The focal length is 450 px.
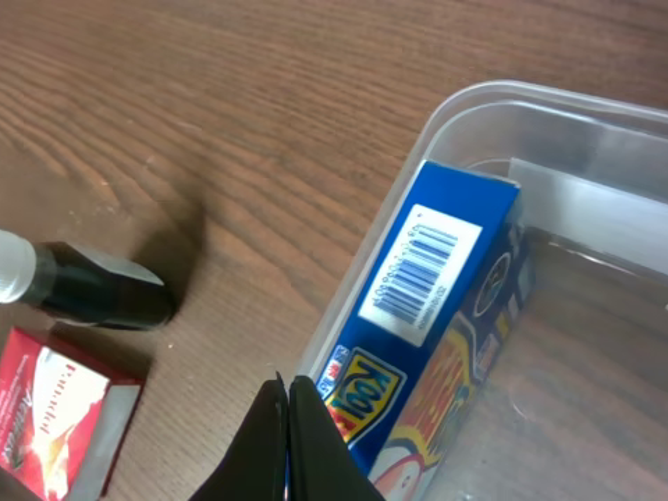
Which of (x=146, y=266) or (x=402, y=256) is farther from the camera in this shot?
(x=146, y=266)

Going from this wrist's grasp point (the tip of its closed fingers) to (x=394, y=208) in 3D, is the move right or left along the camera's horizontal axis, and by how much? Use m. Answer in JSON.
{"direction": "right", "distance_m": 0.027}

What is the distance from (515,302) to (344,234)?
9.2cm

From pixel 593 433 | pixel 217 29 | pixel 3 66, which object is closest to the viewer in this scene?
pixel 593 433

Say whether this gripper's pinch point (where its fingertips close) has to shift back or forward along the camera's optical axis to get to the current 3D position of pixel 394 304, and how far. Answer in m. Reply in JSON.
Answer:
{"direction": "forward", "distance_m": 0.028}

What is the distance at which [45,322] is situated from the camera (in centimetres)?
28.6

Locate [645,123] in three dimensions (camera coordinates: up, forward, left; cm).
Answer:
(3.2, 12.0, -7.7)

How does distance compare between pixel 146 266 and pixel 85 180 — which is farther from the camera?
pixel 85 180

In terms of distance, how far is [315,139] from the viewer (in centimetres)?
26.1

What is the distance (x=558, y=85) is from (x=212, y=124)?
195 millimetres

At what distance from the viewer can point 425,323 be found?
12.0 centimetres

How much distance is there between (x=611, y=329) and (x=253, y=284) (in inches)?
6.59

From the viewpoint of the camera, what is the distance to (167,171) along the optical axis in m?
0.286

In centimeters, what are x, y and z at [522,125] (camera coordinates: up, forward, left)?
(3.6, 13.5, -5.3)

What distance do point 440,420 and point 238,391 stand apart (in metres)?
0.117

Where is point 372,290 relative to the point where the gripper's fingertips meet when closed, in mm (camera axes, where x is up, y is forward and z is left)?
(24, 31, -20)

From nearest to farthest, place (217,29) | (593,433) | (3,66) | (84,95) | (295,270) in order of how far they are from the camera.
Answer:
(593,433) → (295,270) → (217,29) → (84,95) → (3,66)

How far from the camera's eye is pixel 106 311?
211mm

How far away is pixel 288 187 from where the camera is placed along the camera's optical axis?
25.8 centimetres

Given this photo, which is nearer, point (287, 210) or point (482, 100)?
point (482, 100)

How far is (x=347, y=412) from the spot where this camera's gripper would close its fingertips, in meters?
0.030

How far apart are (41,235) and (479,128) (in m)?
0.306

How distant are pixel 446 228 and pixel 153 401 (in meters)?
0.205

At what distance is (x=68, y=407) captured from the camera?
22.5 cm

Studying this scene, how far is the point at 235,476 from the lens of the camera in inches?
2.37

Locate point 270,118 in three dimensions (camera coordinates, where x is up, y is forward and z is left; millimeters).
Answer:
(80, 273, 39)

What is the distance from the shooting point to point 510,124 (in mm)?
135
